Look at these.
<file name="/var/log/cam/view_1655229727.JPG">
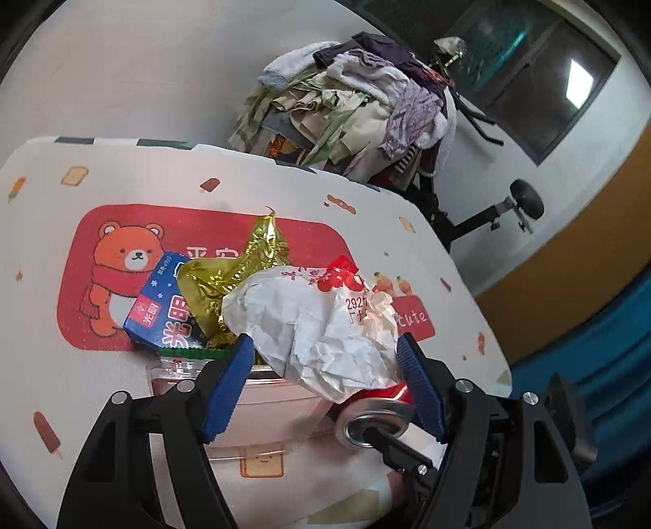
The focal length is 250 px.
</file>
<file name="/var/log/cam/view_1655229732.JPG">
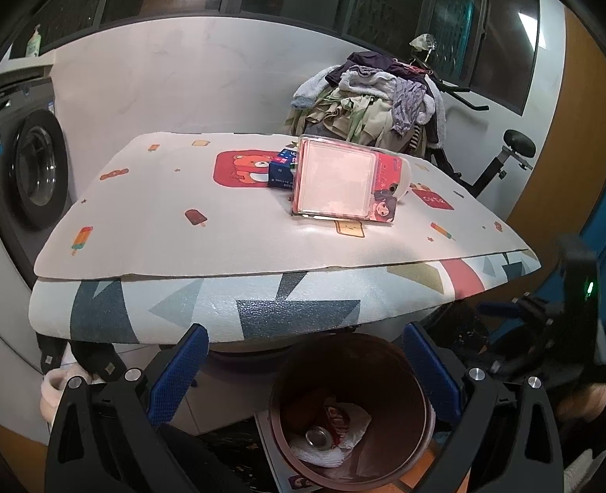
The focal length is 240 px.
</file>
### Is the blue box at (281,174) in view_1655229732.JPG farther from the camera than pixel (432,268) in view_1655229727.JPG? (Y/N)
N

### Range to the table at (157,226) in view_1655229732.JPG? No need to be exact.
256 millimetres

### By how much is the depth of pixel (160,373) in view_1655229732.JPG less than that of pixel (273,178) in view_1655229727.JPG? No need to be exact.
339 millimetres

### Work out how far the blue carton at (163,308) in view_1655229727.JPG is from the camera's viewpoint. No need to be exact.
164 millimetres

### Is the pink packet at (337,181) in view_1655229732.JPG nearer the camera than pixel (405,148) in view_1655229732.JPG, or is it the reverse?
the pink packet at (337,181) in view_1655229732.JPG

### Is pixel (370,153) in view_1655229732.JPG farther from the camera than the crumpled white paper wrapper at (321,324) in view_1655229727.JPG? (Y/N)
Y

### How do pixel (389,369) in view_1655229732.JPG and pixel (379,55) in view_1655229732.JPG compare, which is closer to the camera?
pixel (389,369) in view_1655229732.JPG

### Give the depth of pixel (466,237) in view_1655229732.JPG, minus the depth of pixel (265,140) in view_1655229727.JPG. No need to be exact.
-455 millimetres

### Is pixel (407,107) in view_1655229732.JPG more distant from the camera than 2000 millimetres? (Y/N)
N

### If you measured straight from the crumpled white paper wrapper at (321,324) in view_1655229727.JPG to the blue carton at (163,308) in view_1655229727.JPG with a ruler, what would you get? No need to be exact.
129 millimetres

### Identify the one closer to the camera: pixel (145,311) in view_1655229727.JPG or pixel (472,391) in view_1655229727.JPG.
pixel (472,391) in view_1655229727.JPG

